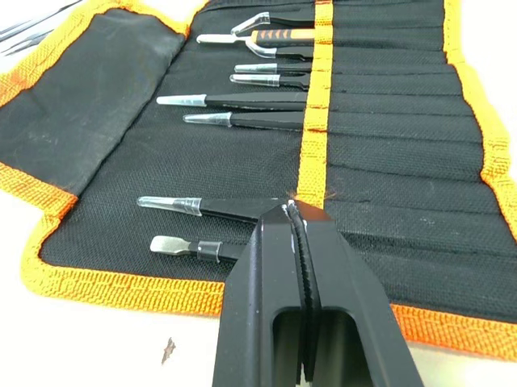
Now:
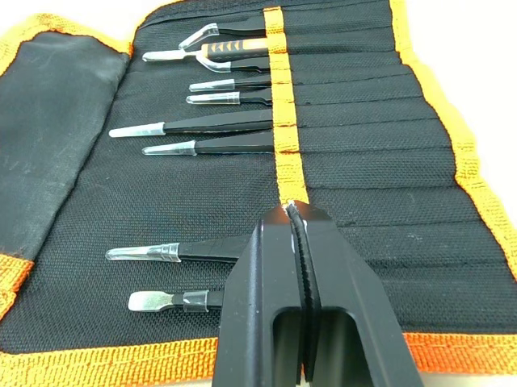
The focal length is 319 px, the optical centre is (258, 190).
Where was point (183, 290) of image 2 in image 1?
[200, 240]
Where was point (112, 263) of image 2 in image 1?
[142, 208]
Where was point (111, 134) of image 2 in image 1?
[158, 100]
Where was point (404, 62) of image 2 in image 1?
[449, 62]
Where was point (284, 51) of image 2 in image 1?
[330, 42]
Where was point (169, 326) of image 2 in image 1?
[182, 267]
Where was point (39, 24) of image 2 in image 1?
[111, 1]
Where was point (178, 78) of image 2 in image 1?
[226, 59]
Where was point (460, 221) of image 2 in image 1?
[479, 212]
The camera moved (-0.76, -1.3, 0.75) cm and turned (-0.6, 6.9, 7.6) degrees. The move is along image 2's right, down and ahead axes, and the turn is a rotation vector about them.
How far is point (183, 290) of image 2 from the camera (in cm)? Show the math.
Same point in image 1: (200, 240)
Lens distortion: small
Without the rotation = (200, 240) rotated by (0.6, -6.9, -7.6) degrees = (167, 248)
Disparity in y = 248 - 290 = -42 px
Pixels from centre = 248 - 190 = 58 px
Depth = (focal length * move down - pixels from centre * move ahead) / disparity = (319 * (-1.3) - 58 * 0.75) / (-42) = (-414.7 - 43.5) / (-42) = -458.2 / (-42) = 10.9 cm
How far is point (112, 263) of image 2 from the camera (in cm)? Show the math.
Same point in image 1: (142, 208)
Lens distortion: small
Without the rotation = (142, 208) rotated by (0.6, -6.9, -7.6) degrees = (100, 224)
Disparity in y = 224 - 263 = -39 px
Pixels from centre = 224 - 190 = 34 px
Depth = (focal length * move down - pixels from centre * move ahead) / disparity = (319 * (-1.3) - 34 * 0.75) / (-39) = (-414.7 - 25.5) / (-39) = -440.2 / (-39) = 11.3 cm
